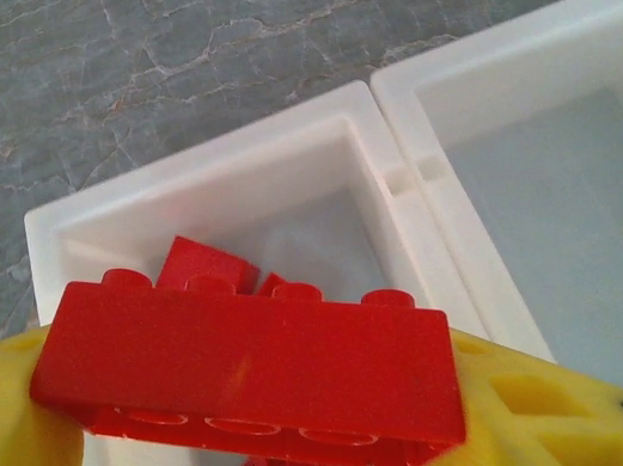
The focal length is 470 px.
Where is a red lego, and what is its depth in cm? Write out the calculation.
Position in the image: (293, 376)
Opposite edges: (40, 354), (457, 385)
Size in pixels = √((457 − 40)² + (385 − 354)²) = 418 px
Actual size ≈ 6.2 cm
Distance from the camera = focal length × actual size / size in pixels = 470 × 6.2 / 418 = 7.0 cm
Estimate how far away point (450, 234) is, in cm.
12.5
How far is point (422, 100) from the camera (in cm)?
14.1
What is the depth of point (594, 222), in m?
0.189
